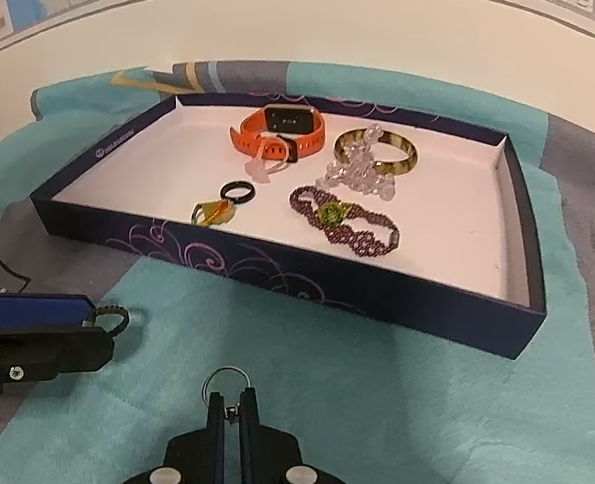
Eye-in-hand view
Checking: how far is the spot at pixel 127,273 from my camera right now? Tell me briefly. Depth: 19.4 centimetres.
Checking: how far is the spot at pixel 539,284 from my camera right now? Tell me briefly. Depth: 14.3 centimetres.
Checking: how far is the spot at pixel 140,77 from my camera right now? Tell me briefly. Depth: 41.6 centimetres.
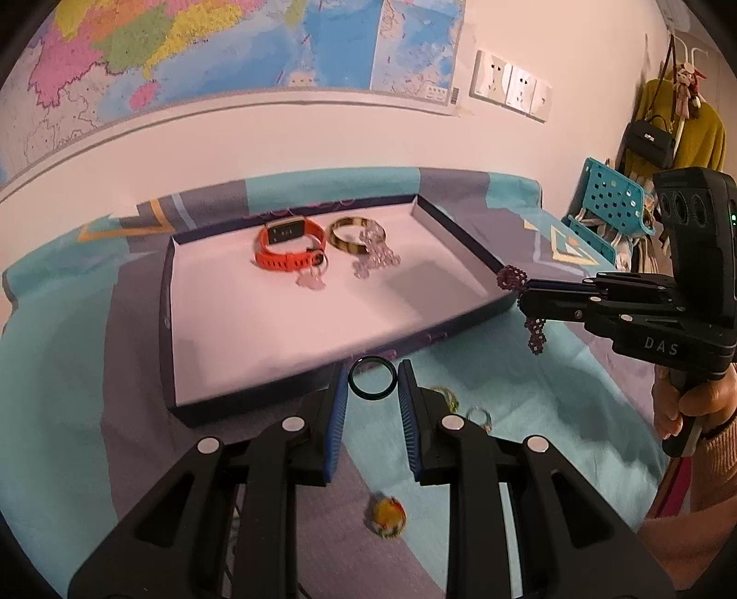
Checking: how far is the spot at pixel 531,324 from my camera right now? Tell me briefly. Depth: 16.0 centimetres.
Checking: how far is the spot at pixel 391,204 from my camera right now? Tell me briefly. Depth: 33.8 centimetres.
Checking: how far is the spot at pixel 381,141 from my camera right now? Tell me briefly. Depth: 35.5 centimetres.
